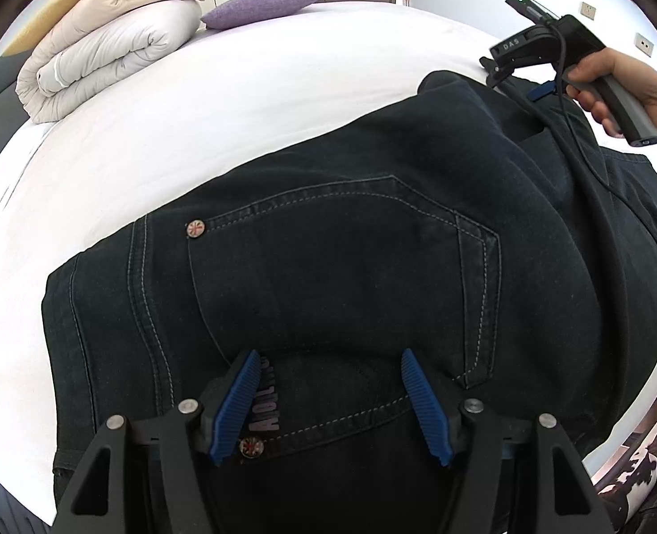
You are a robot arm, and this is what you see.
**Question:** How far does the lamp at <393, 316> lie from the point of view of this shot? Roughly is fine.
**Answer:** I can't answer that: there isn't a lamp in the photo.

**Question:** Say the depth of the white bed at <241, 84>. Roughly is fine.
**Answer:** The white bed at <241, 84> has a depth from the camera of 30 cm.

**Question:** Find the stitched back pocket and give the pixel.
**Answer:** <330, 285>

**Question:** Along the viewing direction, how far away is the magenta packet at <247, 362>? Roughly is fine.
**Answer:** I can't find the magenta packet in this picture.

